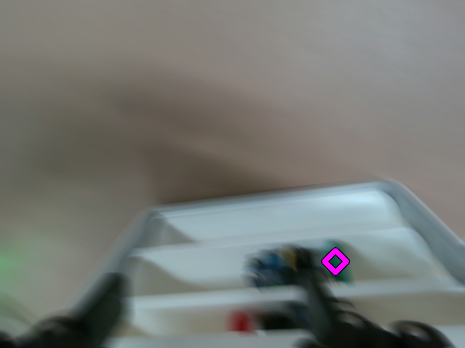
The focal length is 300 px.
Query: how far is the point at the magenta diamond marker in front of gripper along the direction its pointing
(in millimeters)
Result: 65
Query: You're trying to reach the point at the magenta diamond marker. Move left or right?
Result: right
